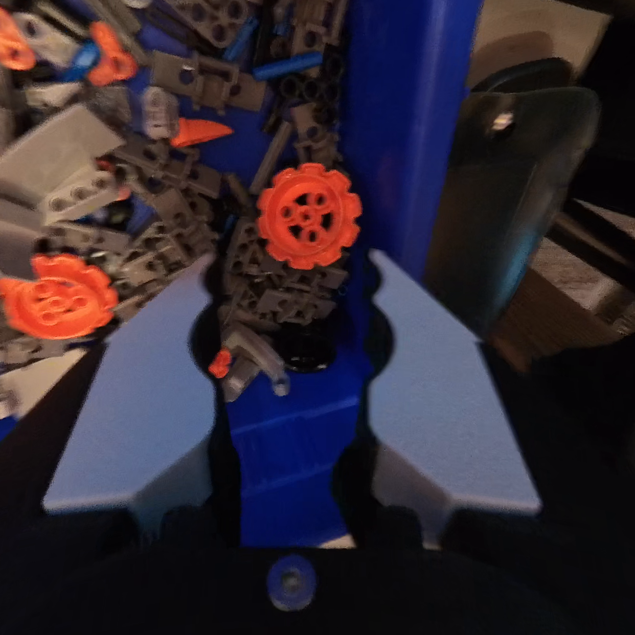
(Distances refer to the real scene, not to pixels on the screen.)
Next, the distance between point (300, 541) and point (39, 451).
Roughly 12.2 centimetres.
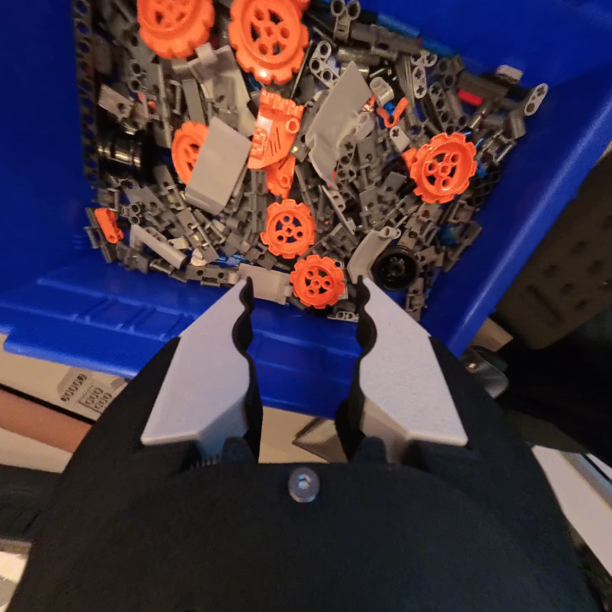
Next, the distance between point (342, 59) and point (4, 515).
Roughly 45.8 centimetres.
